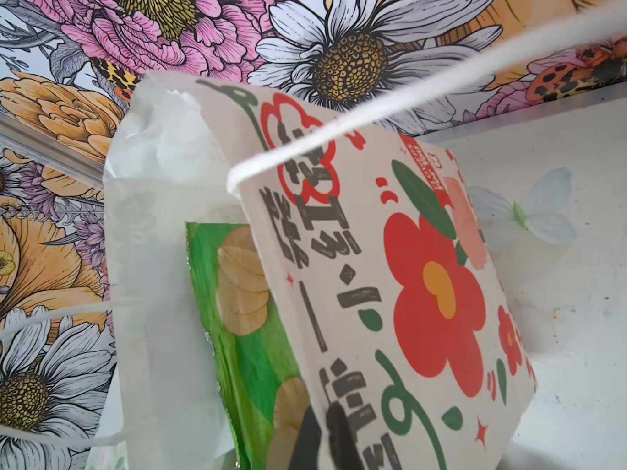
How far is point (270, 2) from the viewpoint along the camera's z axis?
0.327 meters

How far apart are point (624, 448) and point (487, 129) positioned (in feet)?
1.089

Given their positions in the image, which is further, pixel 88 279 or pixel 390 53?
pixel 88 279

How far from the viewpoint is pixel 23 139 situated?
0.624 metres

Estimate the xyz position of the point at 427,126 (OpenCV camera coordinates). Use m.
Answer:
(0.165, -0.145, 0.446)

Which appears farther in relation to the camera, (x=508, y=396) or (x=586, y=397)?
(x=586, y=397)

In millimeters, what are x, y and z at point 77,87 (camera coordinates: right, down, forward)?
(-364, -213, 499)

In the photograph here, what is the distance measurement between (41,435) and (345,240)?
0.830 m

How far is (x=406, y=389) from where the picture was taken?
0.106m

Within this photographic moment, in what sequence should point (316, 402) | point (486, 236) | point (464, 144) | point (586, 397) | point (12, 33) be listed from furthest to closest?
point (12, 33) → point (464, 144) → point (486, 236) → point (586, 397) → point (316, 402)

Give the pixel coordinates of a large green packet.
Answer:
(245, 337)

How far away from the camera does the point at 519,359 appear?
188 millimetres

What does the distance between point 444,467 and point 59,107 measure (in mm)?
715

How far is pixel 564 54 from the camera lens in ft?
1.055

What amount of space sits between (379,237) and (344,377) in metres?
0.057

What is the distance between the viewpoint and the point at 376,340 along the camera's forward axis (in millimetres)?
106

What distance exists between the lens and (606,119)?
0.318 m

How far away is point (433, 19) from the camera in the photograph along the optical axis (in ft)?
1.024
